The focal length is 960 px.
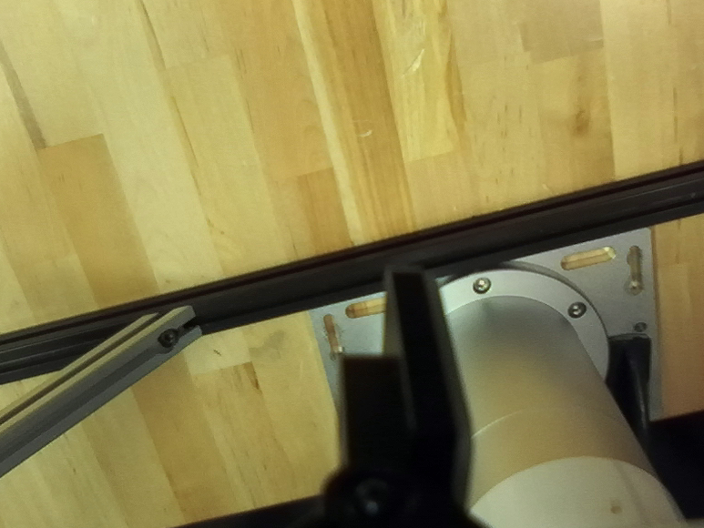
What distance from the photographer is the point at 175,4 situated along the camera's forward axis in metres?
0.451

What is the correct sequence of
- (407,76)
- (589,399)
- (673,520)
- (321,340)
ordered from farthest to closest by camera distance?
(321,340), (407,76), (589,399), (673,520)

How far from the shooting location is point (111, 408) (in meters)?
0.542

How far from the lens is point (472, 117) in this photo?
0.487m

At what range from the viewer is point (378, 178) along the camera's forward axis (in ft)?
1.629

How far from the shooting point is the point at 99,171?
1.582 feet

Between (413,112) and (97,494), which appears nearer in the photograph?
(413,112)

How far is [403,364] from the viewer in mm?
119

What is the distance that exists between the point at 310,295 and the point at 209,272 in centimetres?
5.5

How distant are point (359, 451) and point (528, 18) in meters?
0.388

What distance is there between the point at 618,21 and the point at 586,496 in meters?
0.235

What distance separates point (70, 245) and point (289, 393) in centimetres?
14.7

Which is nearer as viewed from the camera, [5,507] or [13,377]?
[13,377]

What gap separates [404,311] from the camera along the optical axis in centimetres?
13.0

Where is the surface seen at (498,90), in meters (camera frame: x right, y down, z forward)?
(0.071, -0.084, 0.482)

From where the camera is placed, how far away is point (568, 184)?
1.664 feet

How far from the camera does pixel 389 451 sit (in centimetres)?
11.4

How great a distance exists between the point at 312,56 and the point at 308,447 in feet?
0.751

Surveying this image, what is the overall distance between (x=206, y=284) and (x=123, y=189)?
6.7 cm

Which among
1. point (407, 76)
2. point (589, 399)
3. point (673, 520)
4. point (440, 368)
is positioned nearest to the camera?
point (440, 368)

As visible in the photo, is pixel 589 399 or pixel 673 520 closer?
pixel 673 520

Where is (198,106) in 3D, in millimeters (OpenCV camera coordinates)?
(-75, -76, 472)

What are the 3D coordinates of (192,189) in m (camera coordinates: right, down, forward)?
(-0.081, -0.037, 0.491)
